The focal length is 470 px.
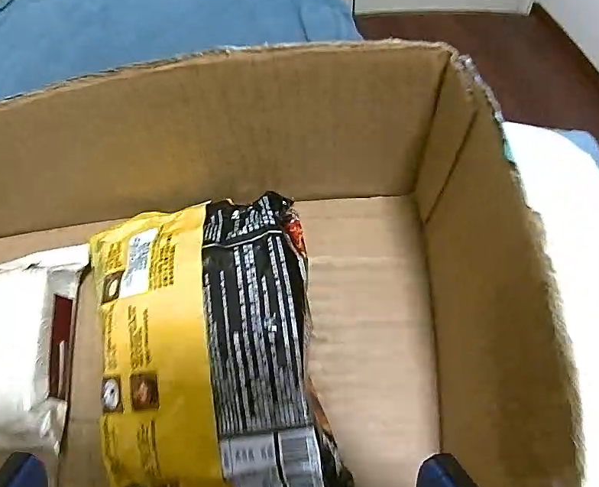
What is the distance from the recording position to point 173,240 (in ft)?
0.75

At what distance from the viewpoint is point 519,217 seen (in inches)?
5.53

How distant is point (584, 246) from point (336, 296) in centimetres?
15.9

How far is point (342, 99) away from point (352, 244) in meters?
0.08

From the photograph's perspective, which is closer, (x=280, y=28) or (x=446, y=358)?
(x=446, y=358)

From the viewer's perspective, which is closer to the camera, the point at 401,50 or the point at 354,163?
the point at 401,50

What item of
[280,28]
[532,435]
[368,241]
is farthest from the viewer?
[280,28]

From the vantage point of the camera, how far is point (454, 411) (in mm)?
196

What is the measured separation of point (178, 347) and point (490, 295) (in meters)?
0.13

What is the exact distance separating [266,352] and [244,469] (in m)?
0.05

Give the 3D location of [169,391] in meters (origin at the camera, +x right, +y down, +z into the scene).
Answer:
(-0.057, 0.064, 0.196)

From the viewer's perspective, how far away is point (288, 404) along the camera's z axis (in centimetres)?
18.8

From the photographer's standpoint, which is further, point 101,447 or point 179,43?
point 179,43

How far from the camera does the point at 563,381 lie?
0.371ft

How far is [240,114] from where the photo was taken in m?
0.20

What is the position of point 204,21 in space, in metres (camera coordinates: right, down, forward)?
(-0.131, -0.343, 0.652)

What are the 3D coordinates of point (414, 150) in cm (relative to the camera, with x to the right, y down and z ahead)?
(5.7, -4.7, 22.8)

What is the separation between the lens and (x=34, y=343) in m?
0.22

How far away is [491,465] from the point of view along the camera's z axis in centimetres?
15.2

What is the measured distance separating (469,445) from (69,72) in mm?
793

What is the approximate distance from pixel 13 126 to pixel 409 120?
0.18 meters

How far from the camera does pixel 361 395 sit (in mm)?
218

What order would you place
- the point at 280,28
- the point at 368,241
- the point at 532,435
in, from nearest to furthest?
1. the point at 532,435
2. the point at 368,241
3. the point at 280,28
